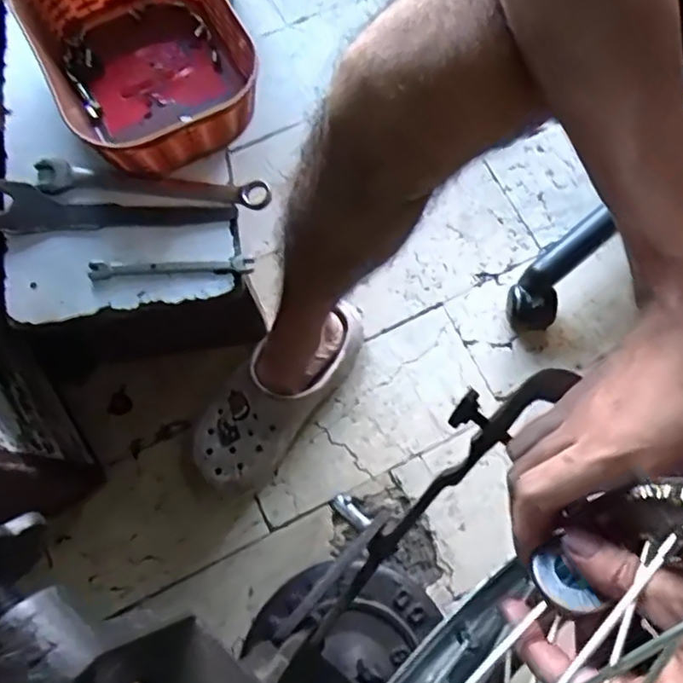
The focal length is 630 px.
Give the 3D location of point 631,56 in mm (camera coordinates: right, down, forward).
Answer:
(125, -123, 261)

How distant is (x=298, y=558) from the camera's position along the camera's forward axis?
0.712 m

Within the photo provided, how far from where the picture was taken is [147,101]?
571mm

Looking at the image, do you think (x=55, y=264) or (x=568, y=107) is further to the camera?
(x=55, y=264)

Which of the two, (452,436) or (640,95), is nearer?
(640,95)

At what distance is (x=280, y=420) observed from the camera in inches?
26.84

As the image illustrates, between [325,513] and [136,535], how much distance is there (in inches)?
8.04

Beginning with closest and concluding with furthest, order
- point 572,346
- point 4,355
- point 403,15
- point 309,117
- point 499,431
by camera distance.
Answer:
point 403,15 → point 499,431 → point 4,355 → point 572,346 → point 309,117

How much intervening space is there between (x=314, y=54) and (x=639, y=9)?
695mm

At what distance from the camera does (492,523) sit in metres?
0.707

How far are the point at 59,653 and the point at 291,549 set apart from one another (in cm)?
48.8

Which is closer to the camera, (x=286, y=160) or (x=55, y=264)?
(x=55, y=264)

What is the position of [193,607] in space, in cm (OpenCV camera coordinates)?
(-15.5, 28.1, 69.5)

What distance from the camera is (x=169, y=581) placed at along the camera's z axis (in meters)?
0.701

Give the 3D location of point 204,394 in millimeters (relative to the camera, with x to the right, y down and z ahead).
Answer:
(-162, 62, 766)

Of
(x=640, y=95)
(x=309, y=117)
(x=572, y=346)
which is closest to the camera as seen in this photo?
(x=640, y=95)

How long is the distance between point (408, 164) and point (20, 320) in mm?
363

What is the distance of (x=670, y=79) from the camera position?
0.876 feet

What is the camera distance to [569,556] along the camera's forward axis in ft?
0.938

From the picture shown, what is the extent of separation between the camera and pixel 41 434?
62.9cm

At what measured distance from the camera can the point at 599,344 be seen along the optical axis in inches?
30.03

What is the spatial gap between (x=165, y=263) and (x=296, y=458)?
0.295 metres

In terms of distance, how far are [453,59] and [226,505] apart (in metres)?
0.556
